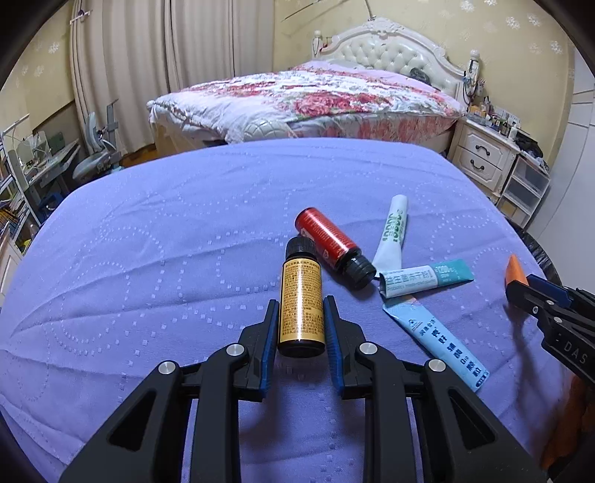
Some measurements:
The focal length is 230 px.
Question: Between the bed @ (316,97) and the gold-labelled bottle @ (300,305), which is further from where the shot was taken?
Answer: the bed

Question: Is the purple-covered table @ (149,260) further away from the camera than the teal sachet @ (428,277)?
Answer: yep

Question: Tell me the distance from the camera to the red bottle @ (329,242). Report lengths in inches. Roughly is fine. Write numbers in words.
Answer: six inches

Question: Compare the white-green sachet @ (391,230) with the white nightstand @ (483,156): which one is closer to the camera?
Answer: the white-green sachet

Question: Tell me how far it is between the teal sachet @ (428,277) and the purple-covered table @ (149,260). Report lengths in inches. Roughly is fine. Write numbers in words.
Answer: nine inches

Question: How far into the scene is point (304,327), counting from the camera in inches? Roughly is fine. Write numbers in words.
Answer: four inches

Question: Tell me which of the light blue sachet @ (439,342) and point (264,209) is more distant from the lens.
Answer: point (264,209)

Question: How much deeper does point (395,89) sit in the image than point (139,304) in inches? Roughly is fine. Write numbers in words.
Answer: thirty-five inches

